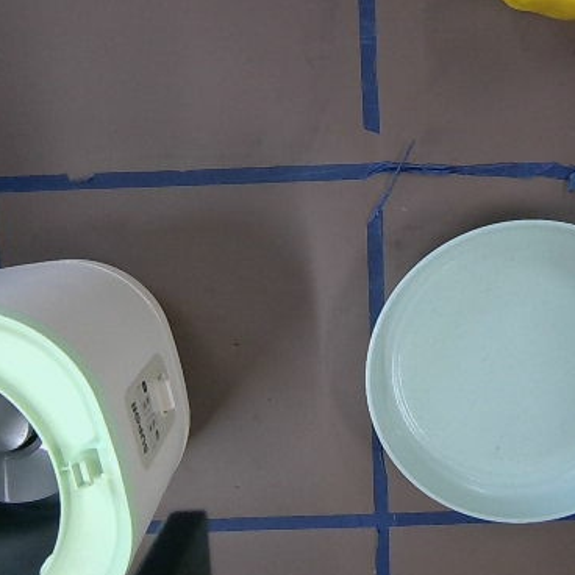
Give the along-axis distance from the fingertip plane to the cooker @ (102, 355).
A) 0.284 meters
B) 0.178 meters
B
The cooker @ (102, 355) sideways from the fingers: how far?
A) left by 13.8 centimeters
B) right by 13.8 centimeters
A
